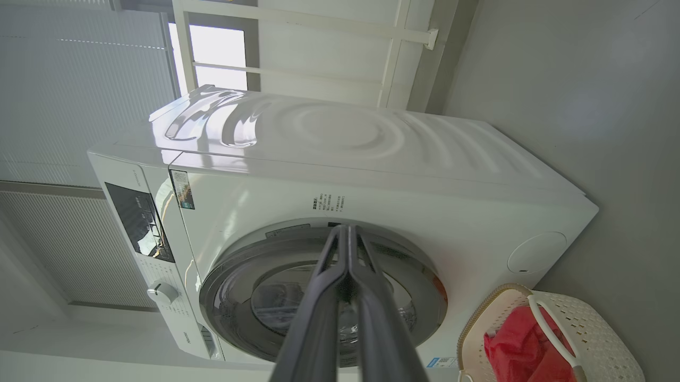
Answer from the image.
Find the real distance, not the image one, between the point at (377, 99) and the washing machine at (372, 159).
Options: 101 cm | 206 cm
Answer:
101 cm
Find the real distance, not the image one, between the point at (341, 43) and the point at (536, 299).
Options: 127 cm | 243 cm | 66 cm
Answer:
127 cm
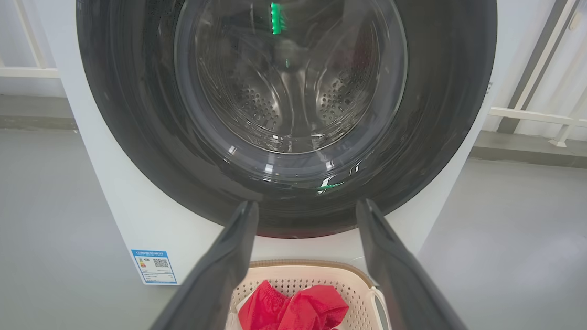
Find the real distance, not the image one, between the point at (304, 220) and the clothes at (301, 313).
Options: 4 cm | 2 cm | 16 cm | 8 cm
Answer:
16 cm
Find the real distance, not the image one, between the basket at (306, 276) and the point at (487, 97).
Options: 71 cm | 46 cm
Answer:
46 cm
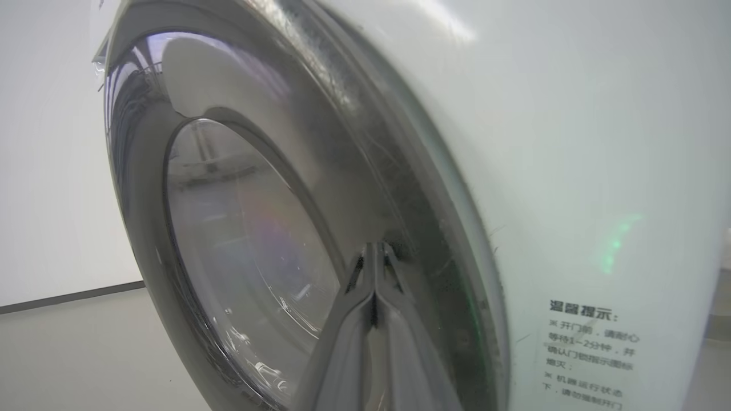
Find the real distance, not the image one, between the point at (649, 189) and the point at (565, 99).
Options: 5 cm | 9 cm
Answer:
5 cm
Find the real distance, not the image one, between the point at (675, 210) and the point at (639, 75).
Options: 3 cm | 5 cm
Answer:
5 cm
